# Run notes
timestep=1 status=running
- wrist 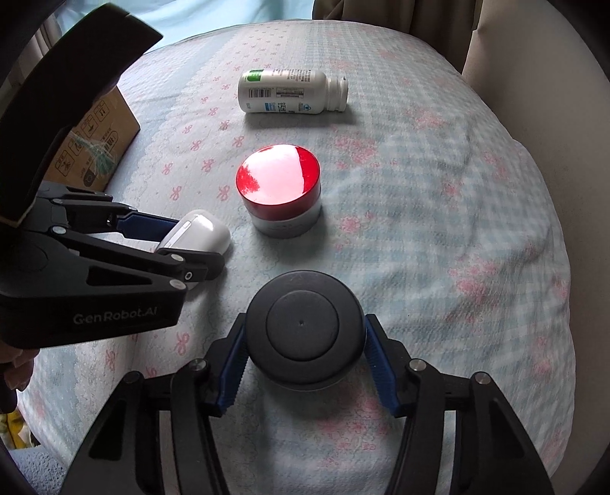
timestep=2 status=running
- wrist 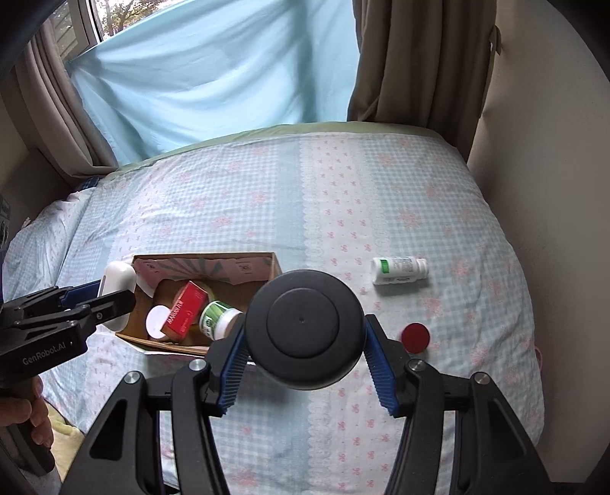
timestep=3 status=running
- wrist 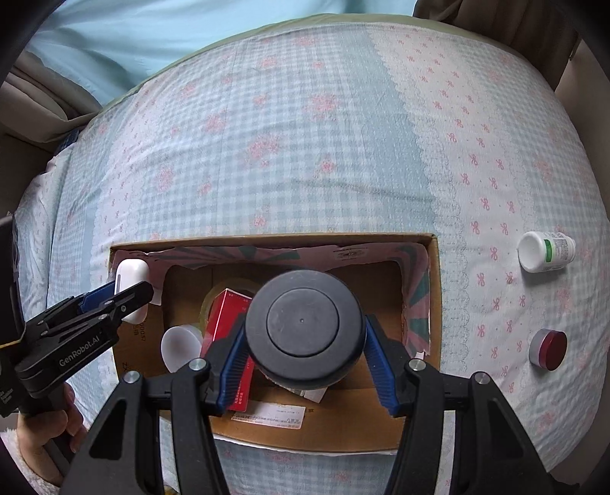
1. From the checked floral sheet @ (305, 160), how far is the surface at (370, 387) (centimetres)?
26.8
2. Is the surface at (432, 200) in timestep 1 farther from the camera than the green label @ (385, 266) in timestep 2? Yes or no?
No.
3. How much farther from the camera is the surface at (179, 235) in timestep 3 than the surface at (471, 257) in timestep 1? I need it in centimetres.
14.7
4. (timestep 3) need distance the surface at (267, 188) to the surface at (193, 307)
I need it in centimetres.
17.3
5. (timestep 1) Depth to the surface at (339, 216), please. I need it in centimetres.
16.0
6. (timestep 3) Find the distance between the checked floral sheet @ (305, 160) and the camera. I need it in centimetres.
26.2
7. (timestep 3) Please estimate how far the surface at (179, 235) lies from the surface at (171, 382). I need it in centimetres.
26.9
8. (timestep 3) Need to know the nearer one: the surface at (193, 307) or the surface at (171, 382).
surface at (171, 382)
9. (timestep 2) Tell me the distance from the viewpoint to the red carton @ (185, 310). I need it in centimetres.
35.2
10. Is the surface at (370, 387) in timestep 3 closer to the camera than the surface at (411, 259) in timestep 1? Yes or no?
No.
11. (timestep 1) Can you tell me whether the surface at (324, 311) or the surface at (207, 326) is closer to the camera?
surface at (324, 311)
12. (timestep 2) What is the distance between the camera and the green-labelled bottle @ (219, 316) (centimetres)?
35.5
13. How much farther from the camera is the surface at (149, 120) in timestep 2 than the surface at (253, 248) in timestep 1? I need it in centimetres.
62.3
